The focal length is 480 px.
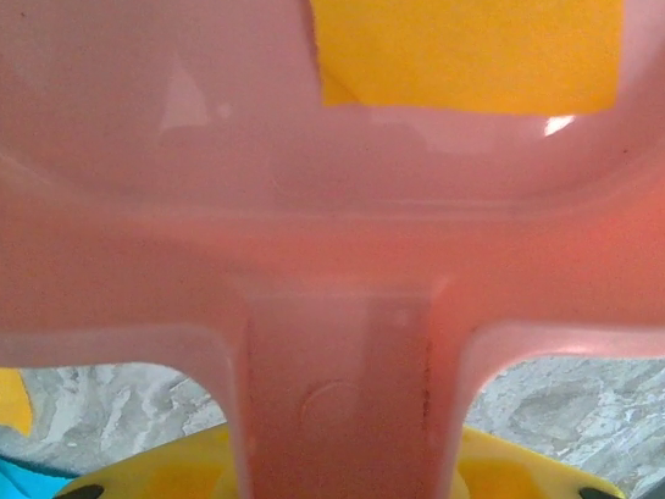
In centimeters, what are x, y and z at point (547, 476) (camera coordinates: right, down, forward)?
(3.0, 3.2, 6.6)

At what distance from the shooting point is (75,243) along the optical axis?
0.212 feet

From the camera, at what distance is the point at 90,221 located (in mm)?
70

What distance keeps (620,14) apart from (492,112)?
0.076 ft

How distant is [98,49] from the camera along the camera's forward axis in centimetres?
7.0

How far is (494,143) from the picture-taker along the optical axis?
0.247ft

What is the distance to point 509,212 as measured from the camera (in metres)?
0.075

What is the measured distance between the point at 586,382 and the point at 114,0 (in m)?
0.159

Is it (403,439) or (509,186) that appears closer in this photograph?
(403,439)

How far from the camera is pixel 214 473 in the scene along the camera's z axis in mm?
70

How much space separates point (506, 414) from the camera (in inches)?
6.18

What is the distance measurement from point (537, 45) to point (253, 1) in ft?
0.139

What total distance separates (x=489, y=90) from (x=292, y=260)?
40 mm

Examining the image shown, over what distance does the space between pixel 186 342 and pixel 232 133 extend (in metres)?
0.036

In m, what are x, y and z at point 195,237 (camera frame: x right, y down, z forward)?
(-0.019, -0.002, 0.068)

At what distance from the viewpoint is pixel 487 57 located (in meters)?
0.071

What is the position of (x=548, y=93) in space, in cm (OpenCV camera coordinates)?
(3.3, -2.4, 7.3)

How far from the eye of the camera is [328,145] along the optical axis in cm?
7.4

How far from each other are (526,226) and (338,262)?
0.031 m
